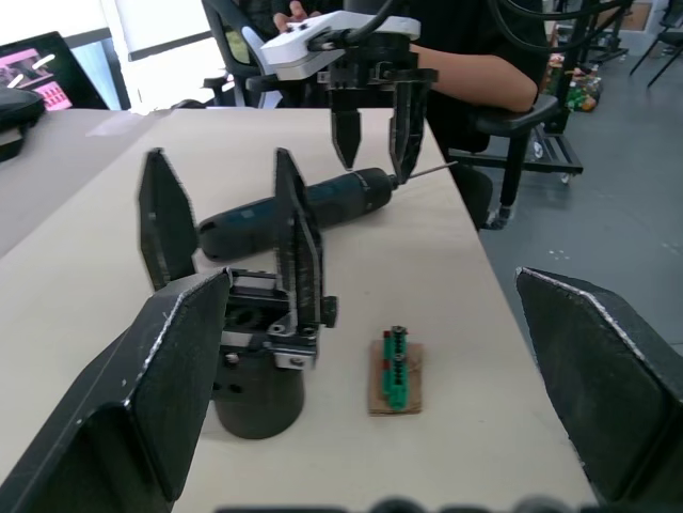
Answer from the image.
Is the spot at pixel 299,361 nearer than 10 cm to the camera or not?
no
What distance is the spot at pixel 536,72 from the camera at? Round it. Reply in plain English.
The camera depth at the spot at pixel 536,72 is 79 cm.
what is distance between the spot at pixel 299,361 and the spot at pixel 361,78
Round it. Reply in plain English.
The Euclidean distance from the spot at pixel 299,361 to the spot at pixel 361,78 measures 22 cm.
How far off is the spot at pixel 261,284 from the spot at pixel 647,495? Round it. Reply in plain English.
The vector from the spot at pixel 647,495 to the spot at pixel 261,284 has a length of 17 cm.
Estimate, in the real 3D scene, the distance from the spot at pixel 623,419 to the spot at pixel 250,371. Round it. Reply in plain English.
The real-world distance between the spot at pixel 623,419 and the spot at pixel 250,371 is approximately 13 cm.
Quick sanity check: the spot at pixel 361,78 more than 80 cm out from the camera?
no
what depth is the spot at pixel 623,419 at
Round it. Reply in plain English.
Seen from the camera, the spot at pixel 623,419 lies at a depth of 6 cm.
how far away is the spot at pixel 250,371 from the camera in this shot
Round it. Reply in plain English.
The image puts the spot at pixel 250,371 at a depth of 17 cm.
